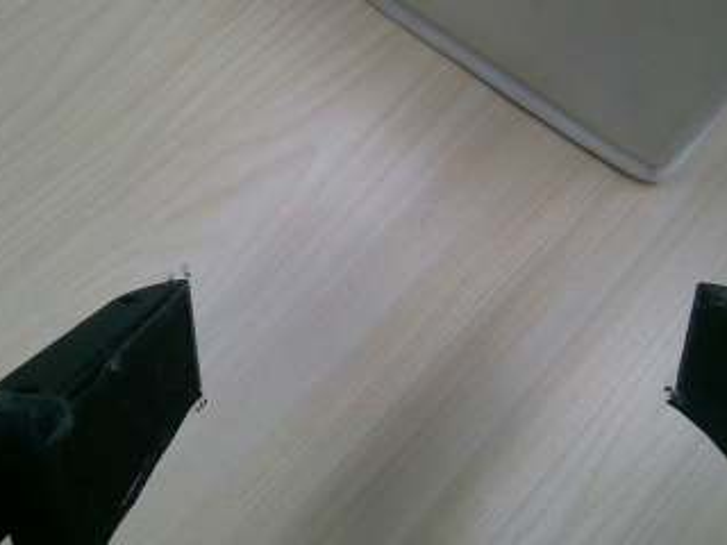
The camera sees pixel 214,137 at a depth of 8.8 inches.
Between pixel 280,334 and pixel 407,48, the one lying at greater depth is pixel 407,48.
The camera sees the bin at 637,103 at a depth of 6.7 inches.
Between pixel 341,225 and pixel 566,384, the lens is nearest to pixel 566,384.
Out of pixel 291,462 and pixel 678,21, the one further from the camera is pixel 291,462.
